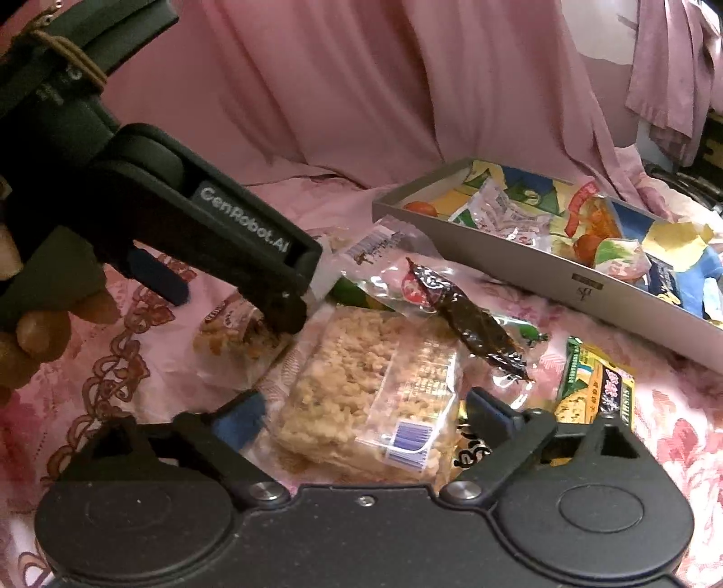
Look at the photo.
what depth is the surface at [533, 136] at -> Roughly 44.8 centimeters from the viewpoint.
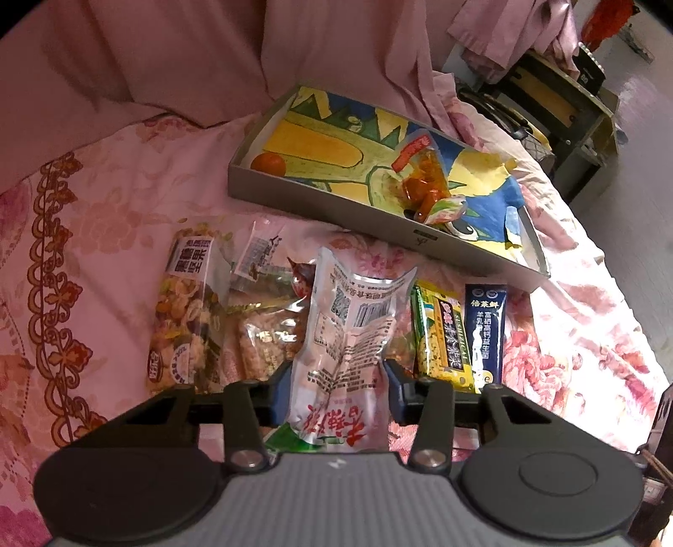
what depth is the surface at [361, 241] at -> Roughly 28.4 centimeters from the viewpoint.
